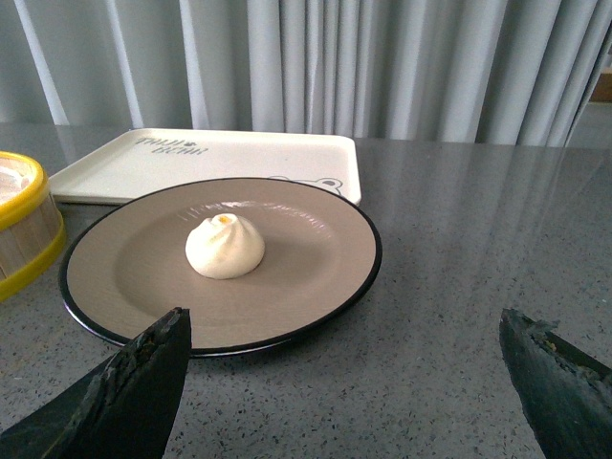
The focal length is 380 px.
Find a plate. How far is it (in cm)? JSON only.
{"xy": [126, 272], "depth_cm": 27.4}
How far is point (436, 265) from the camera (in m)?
0.343
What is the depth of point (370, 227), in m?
0.299
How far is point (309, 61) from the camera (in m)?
0.624
